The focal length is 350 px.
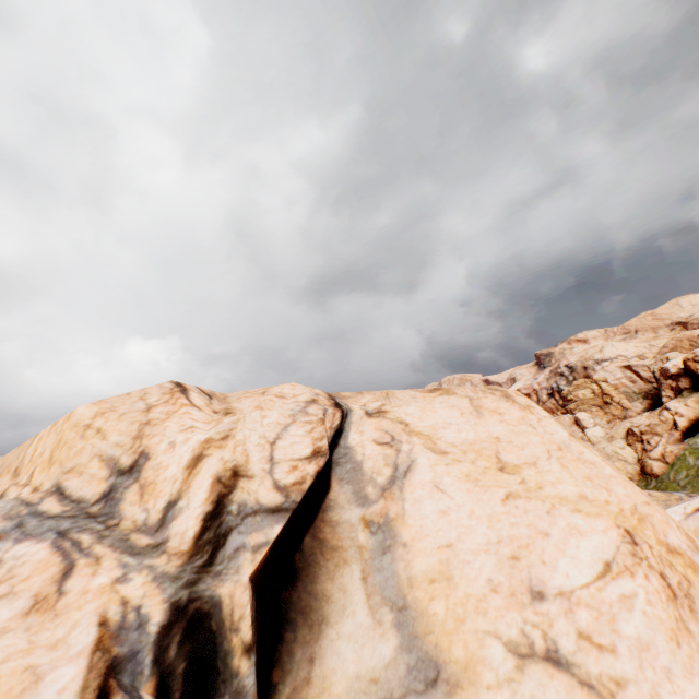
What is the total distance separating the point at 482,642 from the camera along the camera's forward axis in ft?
17.2

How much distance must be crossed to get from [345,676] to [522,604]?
9.89 ft

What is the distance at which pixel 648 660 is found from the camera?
5.23 m

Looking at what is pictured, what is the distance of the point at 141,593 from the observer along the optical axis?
4.08 m

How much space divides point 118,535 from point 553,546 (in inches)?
287

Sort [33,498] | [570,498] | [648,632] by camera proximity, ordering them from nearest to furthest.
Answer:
[33,498], [648,632], [570,498]

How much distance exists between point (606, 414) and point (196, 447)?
178 feet

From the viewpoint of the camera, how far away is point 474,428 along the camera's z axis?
9.27 metres

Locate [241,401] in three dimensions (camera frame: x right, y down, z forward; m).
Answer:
(-2.44, 1.18, 7.93)

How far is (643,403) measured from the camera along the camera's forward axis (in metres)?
43.3

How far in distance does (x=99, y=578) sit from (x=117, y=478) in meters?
1.48

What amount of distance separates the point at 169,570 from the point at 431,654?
395cm

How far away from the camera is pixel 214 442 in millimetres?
5820

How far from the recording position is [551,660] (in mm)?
5117

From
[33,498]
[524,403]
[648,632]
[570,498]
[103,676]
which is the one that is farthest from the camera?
[524,403]

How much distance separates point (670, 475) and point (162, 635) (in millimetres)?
43049

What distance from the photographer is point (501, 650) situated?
5.18 m

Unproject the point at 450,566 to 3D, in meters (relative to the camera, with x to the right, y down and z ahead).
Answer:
(1.77, 3.80, 6.13)

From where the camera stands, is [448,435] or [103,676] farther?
[448,435]

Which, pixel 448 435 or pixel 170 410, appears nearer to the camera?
pixel 170 410

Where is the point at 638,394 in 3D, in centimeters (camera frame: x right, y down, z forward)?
(3645, 572, 4409)

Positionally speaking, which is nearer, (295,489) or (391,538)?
(295,489)

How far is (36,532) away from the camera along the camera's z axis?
4.53m
